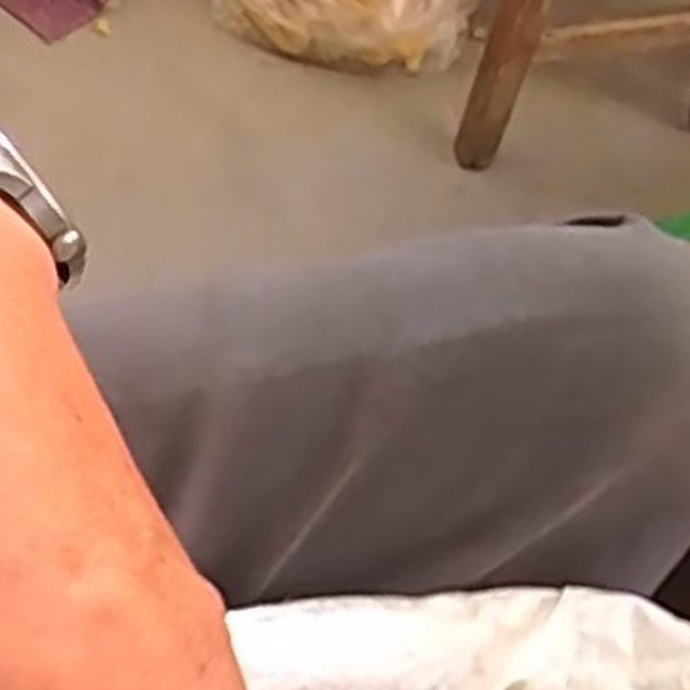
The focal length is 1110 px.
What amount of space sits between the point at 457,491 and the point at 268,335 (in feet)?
0.251

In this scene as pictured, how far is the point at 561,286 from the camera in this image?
1.210 ft

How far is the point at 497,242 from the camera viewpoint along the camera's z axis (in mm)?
389

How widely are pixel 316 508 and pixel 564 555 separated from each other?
7.9 centimetres

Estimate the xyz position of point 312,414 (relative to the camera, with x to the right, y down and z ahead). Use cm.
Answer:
(-1.1, 2.1, 35.4)

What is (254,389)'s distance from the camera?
356mm

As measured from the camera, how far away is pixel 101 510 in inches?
7.17

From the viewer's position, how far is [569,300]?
362mm

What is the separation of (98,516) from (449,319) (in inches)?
7.85

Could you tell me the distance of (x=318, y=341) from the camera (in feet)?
1.190

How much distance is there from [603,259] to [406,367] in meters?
0.076

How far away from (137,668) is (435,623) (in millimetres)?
197

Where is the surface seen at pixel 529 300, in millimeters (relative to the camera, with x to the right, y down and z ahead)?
(56, -15, 365)

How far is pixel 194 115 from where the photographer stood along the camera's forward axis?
3.855 ft

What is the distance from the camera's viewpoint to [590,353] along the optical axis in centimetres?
35.9

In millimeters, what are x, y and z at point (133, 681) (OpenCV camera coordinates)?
(-31, 49, 164)

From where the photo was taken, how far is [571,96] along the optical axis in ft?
3.829

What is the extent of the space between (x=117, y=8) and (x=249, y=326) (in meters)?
0.905
